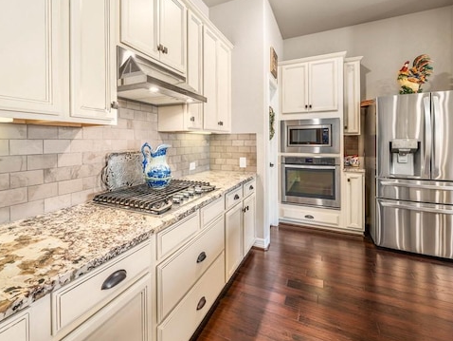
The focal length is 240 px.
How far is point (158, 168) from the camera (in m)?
1.743
